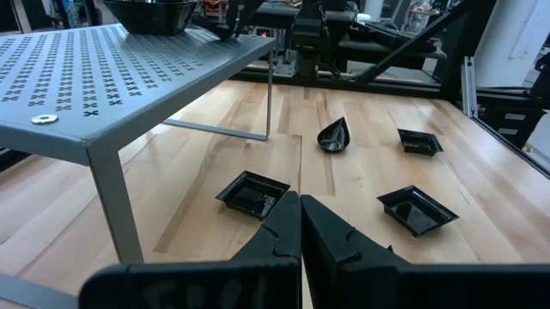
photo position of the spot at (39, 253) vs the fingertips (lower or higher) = lower
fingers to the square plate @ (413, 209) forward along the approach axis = 0.19m
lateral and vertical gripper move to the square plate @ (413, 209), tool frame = right: 0.15m, down: 0.11m
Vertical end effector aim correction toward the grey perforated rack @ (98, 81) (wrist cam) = up
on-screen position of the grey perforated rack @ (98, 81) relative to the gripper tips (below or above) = above
